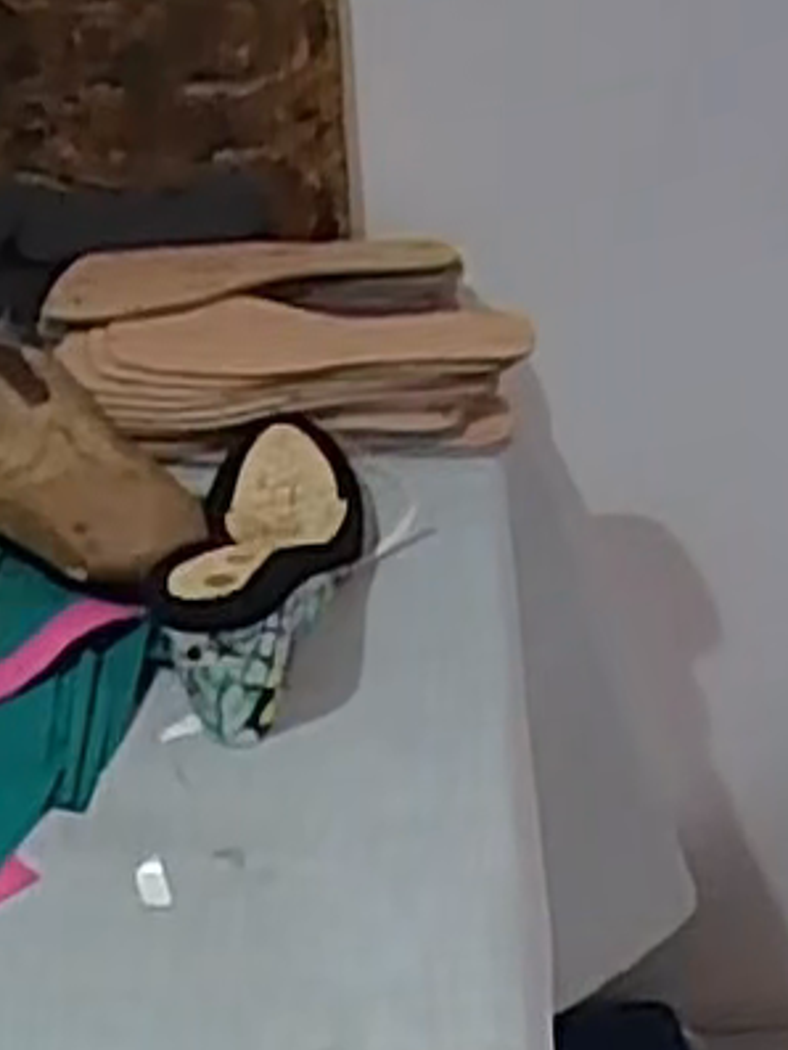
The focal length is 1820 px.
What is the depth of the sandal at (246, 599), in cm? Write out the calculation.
Edges: (335, 440), (191, 709)
Actual span: about 15.0 cm
Apparent span = sqrt((335 - 191)^2 + (709 - 440)^2) = 305 px
Depth = focal length * actual span / apparent span = 1820 * 15.0 / 305 = 89.5 cm
